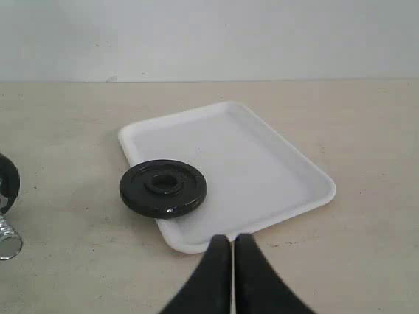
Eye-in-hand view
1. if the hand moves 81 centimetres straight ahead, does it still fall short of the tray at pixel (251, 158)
No.
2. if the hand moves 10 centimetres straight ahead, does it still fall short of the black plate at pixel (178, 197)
Yes.
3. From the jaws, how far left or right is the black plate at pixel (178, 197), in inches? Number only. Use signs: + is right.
-2.2
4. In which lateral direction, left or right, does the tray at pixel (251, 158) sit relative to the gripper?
right
